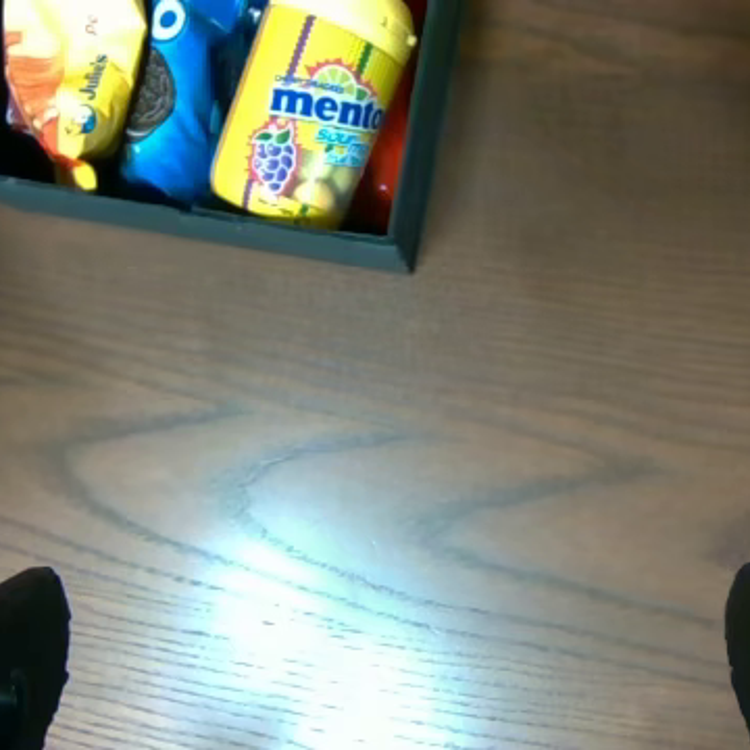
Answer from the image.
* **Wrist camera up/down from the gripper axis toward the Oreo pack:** up
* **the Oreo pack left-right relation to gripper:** left
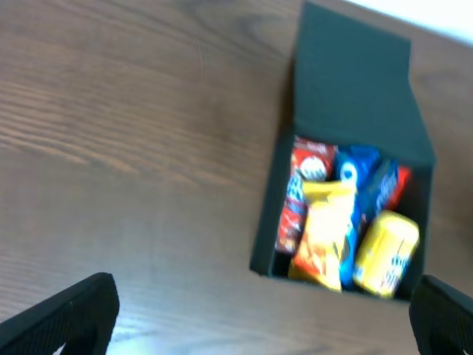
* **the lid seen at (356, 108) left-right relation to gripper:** right
